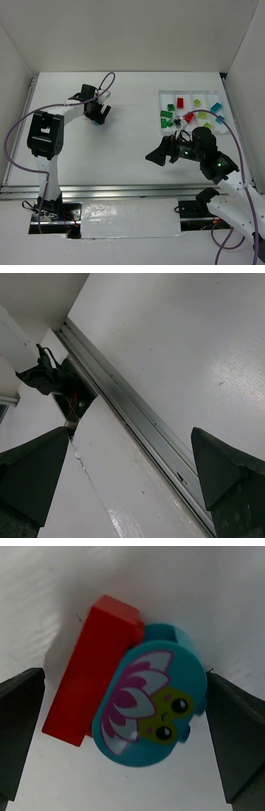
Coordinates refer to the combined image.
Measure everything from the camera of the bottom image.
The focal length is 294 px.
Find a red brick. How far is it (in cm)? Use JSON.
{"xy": [92, 669], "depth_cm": 12.4}
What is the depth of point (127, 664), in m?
0.121
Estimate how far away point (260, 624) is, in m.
0.143
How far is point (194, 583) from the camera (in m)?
0.140
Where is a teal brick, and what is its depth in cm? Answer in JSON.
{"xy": [152, 695], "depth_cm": 12.4}
